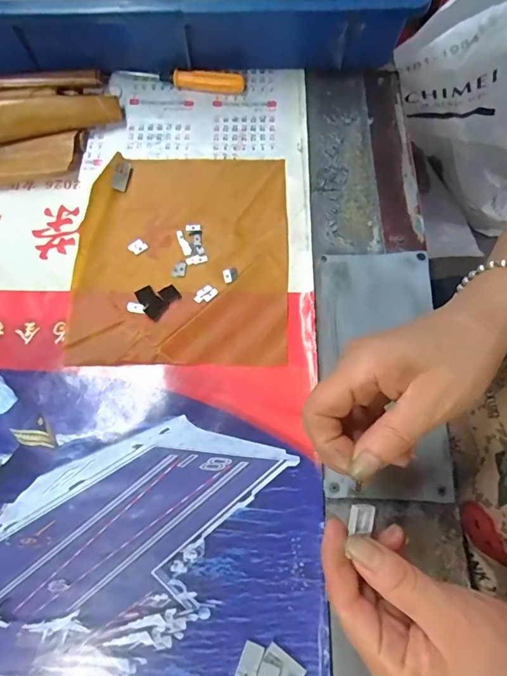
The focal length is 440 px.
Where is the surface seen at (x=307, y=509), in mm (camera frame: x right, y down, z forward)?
(39, 126, 321)

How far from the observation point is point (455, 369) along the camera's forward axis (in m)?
0.22

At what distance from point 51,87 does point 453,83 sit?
0.63 m

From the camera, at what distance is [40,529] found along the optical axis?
0.32 meters

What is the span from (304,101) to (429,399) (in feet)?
1.15

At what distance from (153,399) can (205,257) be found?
0.13m

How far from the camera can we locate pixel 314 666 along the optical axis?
0.29m

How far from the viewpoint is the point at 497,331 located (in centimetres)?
22.7

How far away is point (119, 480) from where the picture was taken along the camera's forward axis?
0.33 m

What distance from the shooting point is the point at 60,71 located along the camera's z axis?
0.42 m

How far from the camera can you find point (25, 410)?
1.119 feet

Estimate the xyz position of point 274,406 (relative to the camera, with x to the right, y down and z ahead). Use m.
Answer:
(0.017, 0.054, 0.343)

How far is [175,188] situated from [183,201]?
1.5cm

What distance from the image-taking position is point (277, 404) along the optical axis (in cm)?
34.3

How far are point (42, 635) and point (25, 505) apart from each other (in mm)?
87

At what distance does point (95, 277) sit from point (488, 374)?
0.31 metres

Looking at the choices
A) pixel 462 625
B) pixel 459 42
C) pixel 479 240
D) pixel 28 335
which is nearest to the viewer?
pixel 462 625

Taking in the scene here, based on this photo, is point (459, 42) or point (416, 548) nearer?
point (416, 548)

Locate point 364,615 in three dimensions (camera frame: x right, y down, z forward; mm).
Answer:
(57, 143, 226)

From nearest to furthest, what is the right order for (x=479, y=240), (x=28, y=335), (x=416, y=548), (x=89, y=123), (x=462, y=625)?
(x=462, y=625)
(x=416, y=548)
(x=28, y=335)
(x=89, y=123)
(x=479, y=240)

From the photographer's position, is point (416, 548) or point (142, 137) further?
point (142, 137)

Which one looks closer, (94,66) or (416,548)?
(416,548)

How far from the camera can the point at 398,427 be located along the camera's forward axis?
0.22m
